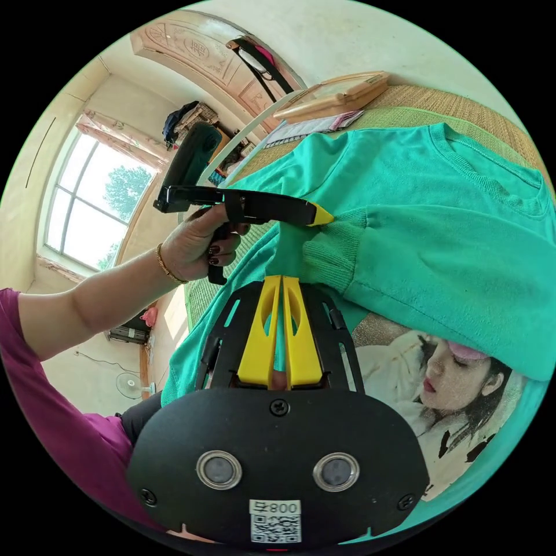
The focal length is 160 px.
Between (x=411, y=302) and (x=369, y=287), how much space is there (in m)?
0.04

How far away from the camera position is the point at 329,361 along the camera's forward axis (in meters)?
0.06

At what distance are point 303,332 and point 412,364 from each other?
0.340ft

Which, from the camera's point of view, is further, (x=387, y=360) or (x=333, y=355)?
(x=387, y=360)

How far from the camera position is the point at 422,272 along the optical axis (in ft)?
0.33

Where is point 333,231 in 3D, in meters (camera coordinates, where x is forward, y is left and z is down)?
(0.158, -0.058, -0.052)

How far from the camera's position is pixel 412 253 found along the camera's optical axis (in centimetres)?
11.1

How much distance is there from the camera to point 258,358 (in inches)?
2.59

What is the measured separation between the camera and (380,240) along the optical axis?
128 mm

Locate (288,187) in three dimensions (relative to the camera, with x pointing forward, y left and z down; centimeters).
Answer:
(23.5, -1.7, -15.0)

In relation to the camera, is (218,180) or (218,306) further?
(218,180)

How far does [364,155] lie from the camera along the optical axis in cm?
17.0

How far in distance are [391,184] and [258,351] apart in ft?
0.70

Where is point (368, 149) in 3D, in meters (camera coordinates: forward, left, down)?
(0.168, -0.134, -0.195)

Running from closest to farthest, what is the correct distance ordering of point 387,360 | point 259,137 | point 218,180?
point 387,360 → point 259,137 → point 218,180

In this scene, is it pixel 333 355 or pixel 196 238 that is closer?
pixel 333 355

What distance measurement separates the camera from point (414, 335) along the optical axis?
0.320ft

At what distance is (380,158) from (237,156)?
75.40 inches

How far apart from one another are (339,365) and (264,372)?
3.2cm

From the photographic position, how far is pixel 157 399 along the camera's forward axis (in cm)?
23.2

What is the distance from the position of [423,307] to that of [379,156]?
0.21 m

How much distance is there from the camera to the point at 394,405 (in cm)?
8.7

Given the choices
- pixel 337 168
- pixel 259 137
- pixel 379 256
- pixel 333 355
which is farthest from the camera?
pixel 259 137
